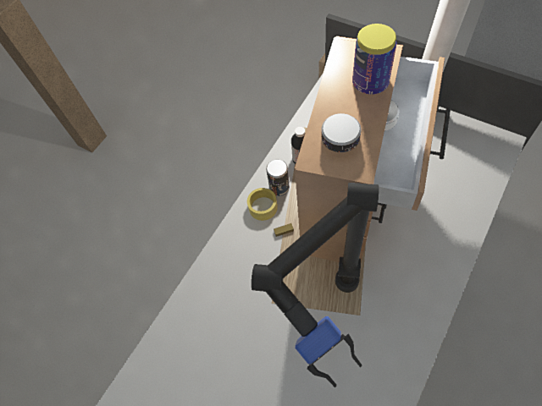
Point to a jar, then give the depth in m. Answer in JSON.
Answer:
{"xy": [373, 58], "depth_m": 0.993}

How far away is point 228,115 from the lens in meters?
2.878

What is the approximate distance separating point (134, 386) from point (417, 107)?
104.6 centimetres

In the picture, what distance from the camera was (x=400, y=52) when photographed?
45.32 inches

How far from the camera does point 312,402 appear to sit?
122.3 cm

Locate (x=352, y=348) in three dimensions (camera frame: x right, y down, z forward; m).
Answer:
(0.154, 0.274, 0.890)

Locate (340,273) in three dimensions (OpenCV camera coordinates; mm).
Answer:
(185, 187, 1251)

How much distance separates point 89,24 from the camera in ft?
11.110

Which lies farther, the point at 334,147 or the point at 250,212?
the point at 250,212

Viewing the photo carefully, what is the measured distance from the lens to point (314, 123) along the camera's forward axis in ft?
3.507

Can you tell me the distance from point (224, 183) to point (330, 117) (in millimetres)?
1666

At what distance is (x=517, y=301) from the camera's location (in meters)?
2.198

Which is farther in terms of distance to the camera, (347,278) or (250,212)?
(250,212)

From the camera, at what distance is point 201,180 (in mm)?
2668

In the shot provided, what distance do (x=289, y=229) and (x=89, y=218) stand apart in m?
1.573

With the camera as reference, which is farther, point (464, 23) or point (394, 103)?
point (464, 23)

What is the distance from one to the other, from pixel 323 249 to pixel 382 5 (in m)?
2.476

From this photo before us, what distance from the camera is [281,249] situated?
143.5cm
